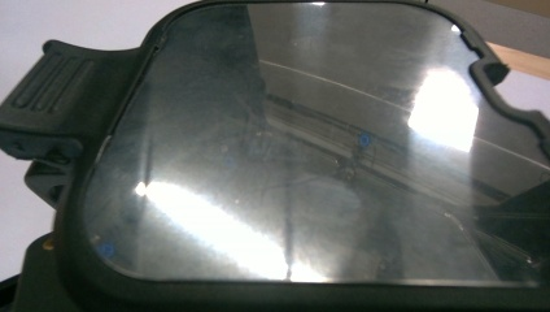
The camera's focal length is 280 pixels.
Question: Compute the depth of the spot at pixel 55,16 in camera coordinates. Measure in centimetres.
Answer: 25.0 centimetres.

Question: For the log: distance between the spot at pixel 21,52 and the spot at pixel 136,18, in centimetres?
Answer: 9.1 centimetres.

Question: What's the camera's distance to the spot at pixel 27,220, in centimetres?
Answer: 13.6 centimetres.

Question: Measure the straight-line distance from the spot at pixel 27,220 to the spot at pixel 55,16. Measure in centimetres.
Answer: 20.8 centimetres.

